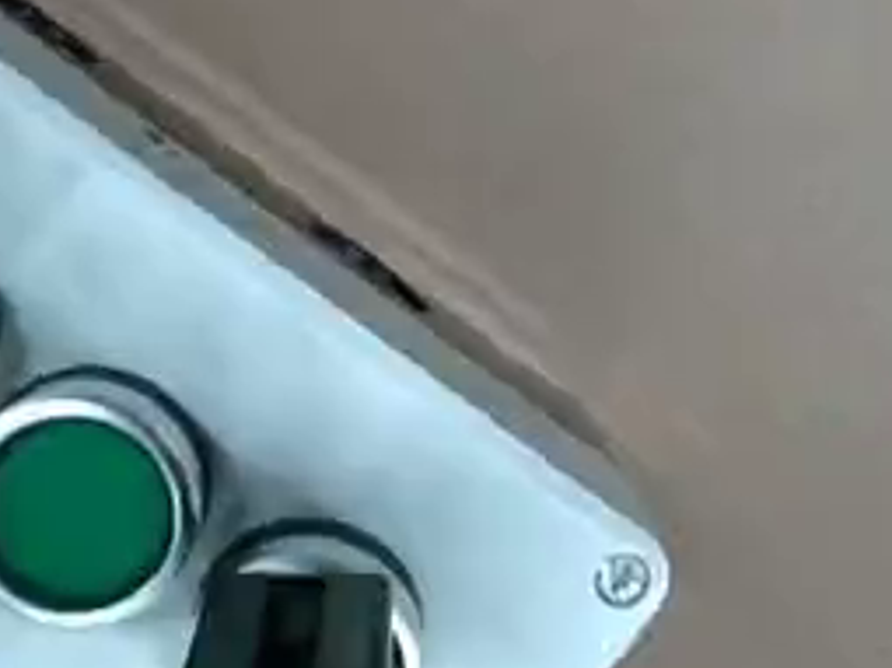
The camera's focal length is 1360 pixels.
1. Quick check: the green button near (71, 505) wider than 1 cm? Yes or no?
Yes
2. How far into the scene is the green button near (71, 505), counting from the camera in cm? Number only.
15.8
